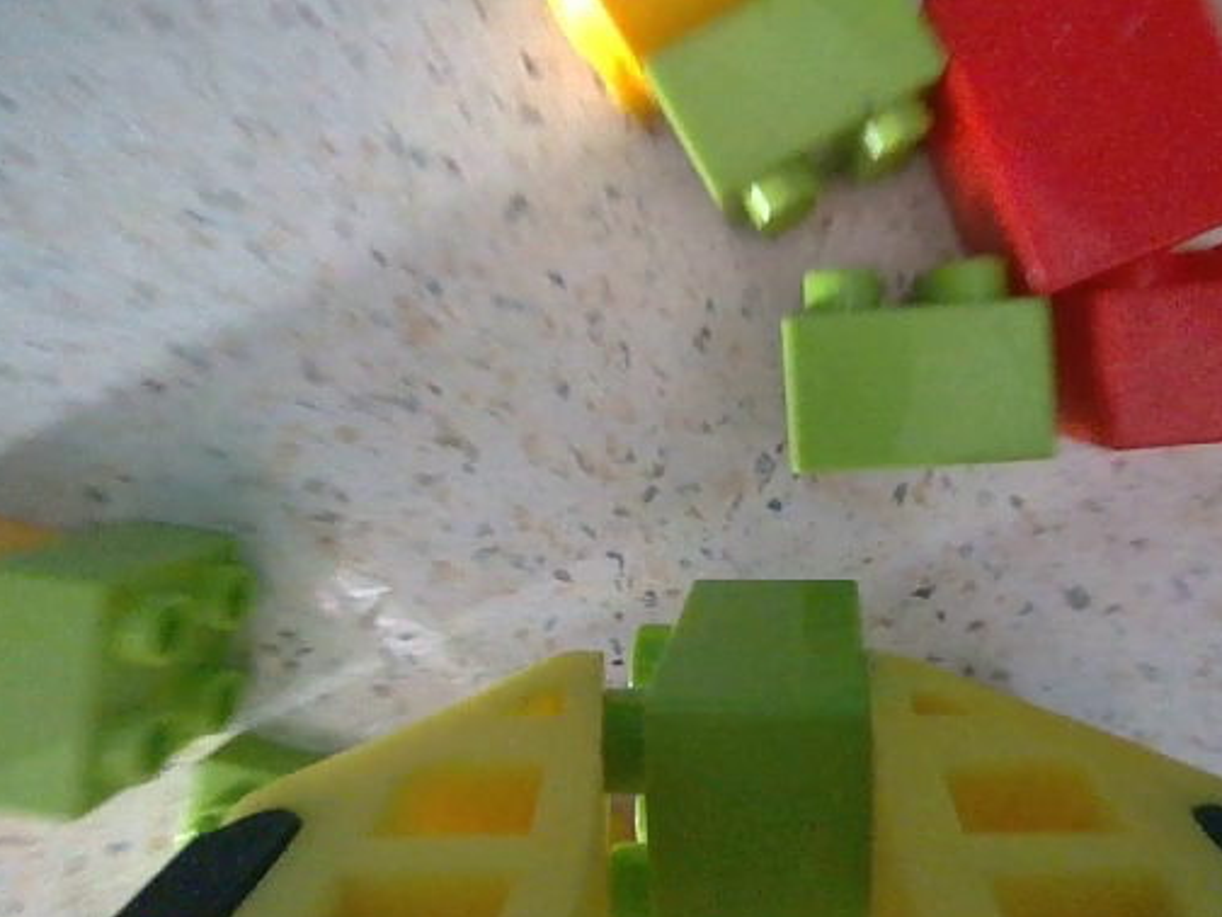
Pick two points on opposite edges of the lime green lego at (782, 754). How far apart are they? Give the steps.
Physical size ≈ 1.9 cm
Edge pixels: (643, 754), (871, 754)
Size in pixels = 871 - 643 = 228 px
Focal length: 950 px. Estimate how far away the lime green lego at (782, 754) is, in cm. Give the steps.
Distance from the camera = focal length × physical size / size in pixels = 950 × 1.9 / 228 = 7.9 cm
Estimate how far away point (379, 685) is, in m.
0.15
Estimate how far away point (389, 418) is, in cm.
14.8
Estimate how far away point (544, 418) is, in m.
0.15
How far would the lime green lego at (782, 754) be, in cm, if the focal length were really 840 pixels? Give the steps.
Distance from the camera = focal length × physical size / size in pixels = 840 × 1.9 / 228 = 7.0 cm
